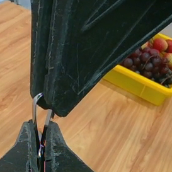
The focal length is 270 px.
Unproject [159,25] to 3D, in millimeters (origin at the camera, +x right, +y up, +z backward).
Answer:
(32, 27, -129)

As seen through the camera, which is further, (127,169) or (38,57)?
(127,169)

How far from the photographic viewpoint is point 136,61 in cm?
70.3

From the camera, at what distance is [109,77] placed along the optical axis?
27.64 inches

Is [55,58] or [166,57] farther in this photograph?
[166,57]

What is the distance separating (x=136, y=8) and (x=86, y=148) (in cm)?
44.6

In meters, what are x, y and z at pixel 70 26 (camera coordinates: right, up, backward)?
(-0.006, 0.022, -0.105)

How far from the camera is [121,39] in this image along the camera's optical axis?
0.124m

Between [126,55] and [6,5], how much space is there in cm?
90.7

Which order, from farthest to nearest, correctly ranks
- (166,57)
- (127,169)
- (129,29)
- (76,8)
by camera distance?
(166,57)
(127,169)
(129,29)
(76,8)

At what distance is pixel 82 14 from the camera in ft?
0.351

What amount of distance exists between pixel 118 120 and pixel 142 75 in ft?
0.466

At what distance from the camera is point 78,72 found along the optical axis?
0.113 metres

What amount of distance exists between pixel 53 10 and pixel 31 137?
2.09 inches

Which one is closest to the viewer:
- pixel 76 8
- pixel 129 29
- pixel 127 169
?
pixel 76 8

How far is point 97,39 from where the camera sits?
11.5 cm

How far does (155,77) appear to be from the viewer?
694 mm

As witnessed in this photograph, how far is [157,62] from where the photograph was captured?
689 mm

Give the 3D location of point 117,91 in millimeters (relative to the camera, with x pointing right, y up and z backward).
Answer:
(75, -15, -696)

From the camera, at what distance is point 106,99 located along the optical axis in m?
0.663

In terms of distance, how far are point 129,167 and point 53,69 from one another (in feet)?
1.520

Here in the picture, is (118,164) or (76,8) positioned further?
(118,164)

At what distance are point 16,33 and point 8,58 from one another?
0.131 m
